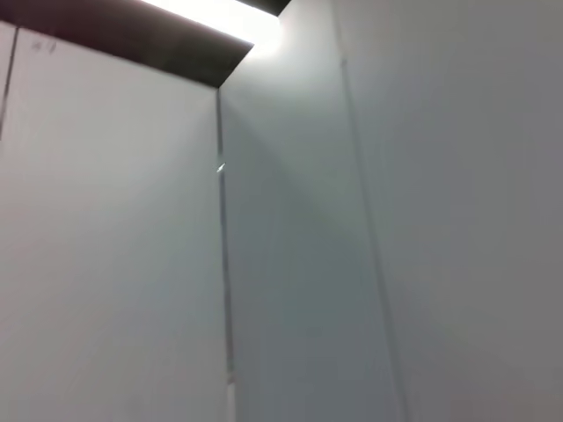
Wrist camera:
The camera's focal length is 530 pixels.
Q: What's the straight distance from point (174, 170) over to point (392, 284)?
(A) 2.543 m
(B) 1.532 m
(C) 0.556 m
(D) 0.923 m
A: C
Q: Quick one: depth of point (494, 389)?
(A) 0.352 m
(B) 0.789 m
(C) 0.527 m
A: C
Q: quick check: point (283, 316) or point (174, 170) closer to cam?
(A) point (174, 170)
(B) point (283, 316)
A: B
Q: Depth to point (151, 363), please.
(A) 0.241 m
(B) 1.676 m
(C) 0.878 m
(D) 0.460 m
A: C
